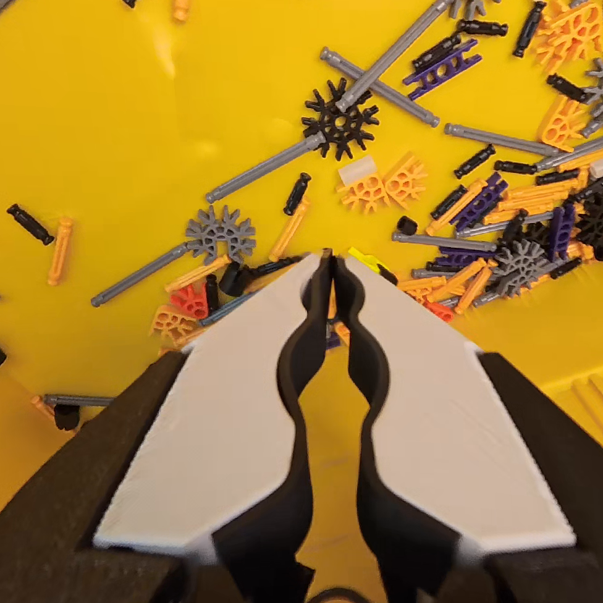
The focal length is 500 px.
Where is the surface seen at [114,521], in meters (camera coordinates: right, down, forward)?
(-0.024, 0.029, 0.068)

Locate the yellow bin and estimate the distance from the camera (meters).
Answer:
[1, 134], 0.146 meters

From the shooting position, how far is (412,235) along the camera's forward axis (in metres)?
0.17

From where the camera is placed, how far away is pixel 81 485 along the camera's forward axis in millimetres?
73

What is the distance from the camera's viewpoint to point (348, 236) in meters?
0.17

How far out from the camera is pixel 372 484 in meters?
0.07

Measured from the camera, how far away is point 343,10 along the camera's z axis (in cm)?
13.3

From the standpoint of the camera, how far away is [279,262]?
17.4cm

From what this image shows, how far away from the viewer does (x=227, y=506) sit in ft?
0.23

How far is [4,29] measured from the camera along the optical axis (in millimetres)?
131
